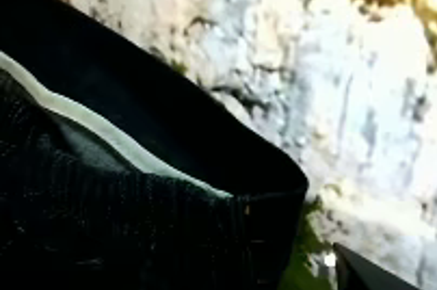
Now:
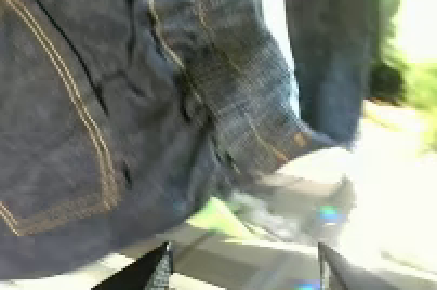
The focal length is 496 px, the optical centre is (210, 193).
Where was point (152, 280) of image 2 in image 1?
on the gripper
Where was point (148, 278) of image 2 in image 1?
on the gripper
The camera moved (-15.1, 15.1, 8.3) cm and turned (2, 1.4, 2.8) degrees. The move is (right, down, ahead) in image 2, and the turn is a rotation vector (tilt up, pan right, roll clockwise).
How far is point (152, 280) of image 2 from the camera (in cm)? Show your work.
In image 1: it moves with the camera, so can't triangulate
Depth ≈ 14.2 cm
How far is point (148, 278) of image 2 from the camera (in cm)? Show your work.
In image 1: it moves with the camera, so can't triangulate
Depth ≈ 14.0 cm
